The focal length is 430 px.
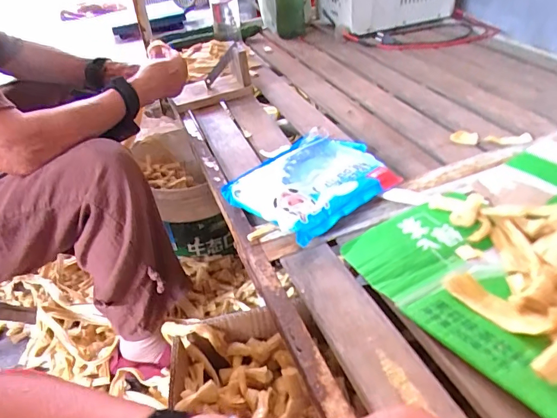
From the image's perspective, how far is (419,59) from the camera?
89.3 centimetres

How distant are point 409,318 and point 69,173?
0.41 meters

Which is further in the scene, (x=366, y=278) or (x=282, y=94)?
(x=282, y=94)

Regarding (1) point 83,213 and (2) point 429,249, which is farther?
(1) point 83,213

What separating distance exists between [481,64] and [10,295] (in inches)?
45.32

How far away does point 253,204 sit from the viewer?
0.54 metres

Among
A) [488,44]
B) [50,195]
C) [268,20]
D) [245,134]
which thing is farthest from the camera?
[268,20]

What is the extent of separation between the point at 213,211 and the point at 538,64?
0.68 metres

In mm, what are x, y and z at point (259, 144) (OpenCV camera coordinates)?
(-32, -107, 698)

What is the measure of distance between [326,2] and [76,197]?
32.23 inches

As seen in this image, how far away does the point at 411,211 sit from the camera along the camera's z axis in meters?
0.49

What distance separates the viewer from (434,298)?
15.32 inches

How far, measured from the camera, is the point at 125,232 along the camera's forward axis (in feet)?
1.86

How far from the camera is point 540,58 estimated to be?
83.6 centimetres

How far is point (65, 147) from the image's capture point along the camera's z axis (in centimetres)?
53.8

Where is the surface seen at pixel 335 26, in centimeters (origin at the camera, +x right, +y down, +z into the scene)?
(13.7, -43.6, 101.6)

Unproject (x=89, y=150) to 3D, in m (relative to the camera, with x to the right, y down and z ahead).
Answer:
(-0.235, -0.073, 0.529)

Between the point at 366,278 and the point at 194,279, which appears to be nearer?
the point at 366,278

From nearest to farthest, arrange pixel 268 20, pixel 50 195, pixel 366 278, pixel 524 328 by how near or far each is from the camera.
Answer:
pixel 524 328, pixel 366 278, pixel 50 195, pixel 268 20

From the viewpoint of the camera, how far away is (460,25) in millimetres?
1009

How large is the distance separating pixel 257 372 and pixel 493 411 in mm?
261

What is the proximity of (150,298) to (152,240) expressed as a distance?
120 mm

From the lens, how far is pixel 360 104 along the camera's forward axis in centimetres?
76.5
